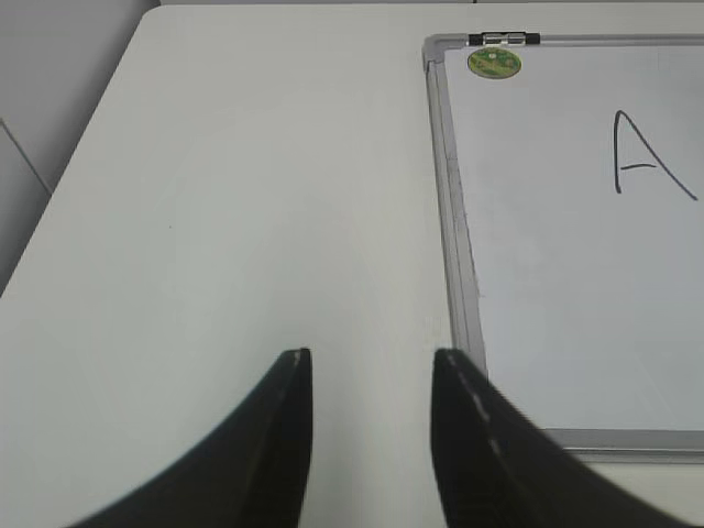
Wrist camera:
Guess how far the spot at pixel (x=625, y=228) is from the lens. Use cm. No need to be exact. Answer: 45cm.
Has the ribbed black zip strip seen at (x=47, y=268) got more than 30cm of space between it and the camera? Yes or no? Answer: This photo doesn't show any ribbed black zip strip.
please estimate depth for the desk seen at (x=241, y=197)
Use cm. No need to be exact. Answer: 48cm.
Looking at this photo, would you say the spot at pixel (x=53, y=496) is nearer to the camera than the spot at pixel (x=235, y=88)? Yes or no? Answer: Yes.
